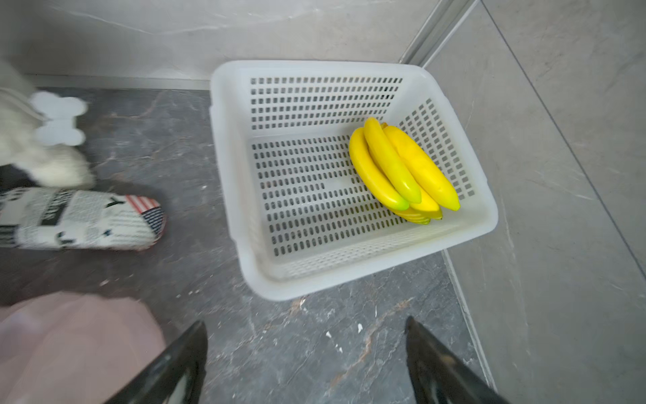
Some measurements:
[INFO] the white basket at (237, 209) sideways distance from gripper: left by 73 millimetres
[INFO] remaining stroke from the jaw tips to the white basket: 130 millimetres
